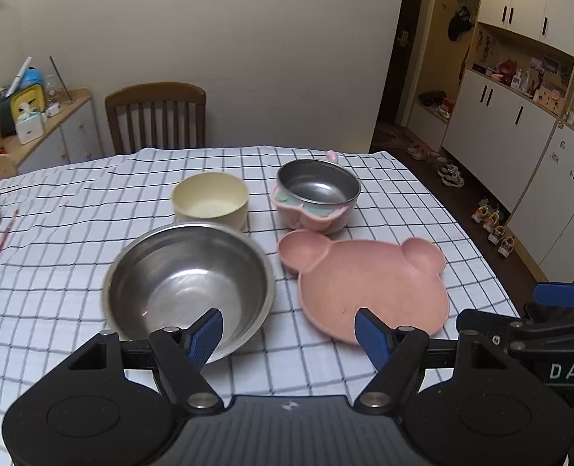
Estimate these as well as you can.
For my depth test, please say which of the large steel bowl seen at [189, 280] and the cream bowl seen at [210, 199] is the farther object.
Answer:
The cream bowl
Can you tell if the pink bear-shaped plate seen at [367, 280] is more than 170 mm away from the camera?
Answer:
Yes
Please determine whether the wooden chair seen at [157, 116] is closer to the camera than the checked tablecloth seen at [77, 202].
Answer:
No
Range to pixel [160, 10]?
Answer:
About 78.3 cm
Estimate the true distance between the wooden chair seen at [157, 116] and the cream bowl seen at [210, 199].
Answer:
About 85.3 cm
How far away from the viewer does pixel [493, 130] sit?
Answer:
About 170.6 cm
